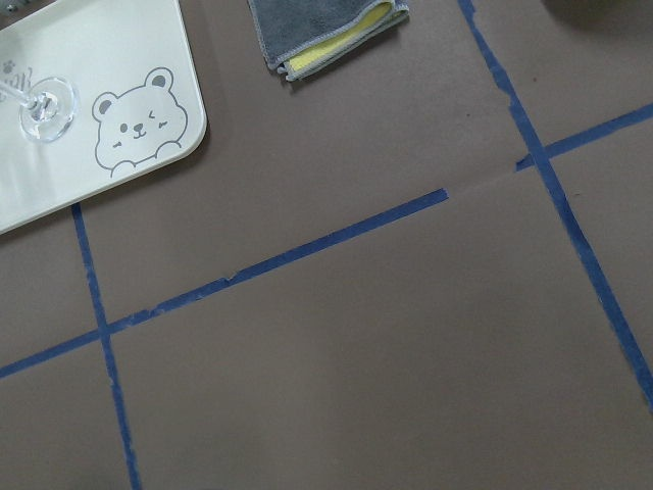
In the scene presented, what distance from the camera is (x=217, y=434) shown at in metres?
0.383

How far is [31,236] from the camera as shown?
46.6 centimetres

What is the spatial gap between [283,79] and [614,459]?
385 millimetres

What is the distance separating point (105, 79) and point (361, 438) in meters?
0.414

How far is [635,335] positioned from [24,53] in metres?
0.626

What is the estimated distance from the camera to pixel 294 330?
380 millimetres

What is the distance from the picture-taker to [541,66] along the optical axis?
36.2 centimetres

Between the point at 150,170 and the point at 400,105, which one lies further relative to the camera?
the point at 150,170

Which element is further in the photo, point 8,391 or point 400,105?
point 8,391

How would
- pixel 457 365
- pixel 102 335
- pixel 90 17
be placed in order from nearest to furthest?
pixel 457 365 < pixel 102 335 < pixel 90 17

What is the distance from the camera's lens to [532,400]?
1.074 feet

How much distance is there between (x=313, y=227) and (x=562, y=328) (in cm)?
20.0

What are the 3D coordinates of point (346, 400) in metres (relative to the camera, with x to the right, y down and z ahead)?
(0.014, 0.120, 0.361)

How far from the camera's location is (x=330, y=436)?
360 millimetres

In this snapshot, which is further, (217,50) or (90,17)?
(90,17)

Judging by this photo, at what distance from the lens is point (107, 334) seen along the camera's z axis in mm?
425

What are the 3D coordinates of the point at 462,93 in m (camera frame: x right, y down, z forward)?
(0.107, -0.119, 0.375)

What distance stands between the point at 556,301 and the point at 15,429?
0.480m

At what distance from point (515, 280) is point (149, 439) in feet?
1.062

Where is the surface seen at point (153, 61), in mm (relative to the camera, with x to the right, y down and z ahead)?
(-170, -177, 459)

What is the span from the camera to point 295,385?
373 mm

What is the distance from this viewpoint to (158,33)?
0.463 m

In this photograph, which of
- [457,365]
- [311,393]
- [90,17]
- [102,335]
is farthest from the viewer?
[90,17]
